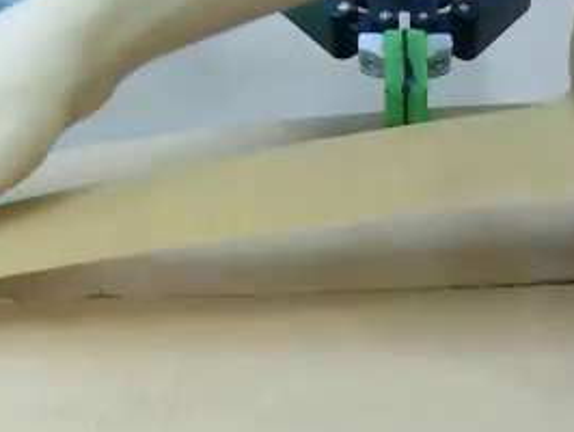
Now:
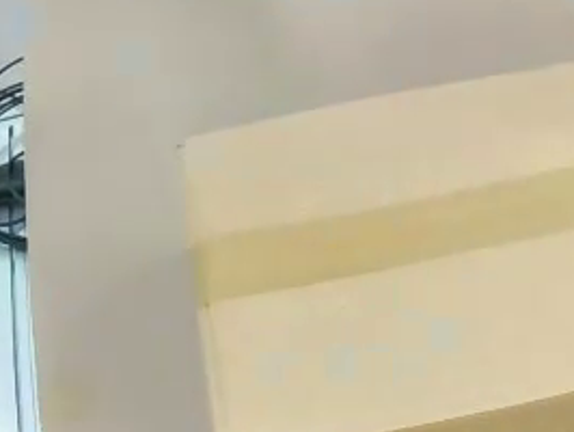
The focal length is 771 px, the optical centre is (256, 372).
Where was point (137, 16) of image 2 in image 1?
[219, 69]
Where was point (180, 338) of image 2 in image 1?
out of view
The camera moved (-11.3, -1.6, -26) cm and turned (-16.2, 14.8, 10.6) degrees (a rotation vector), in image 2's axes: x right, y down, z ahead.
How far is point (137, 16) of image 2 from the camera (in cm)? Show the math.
Match in image 1: (219, 69)
Lens distortion: too large to triangulate
Depth ~ 75.6 cm
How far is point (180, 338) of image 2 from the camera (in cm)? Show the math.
Match in image 1: out of view, so can't triangulate
Depth ~ 57.9 cm
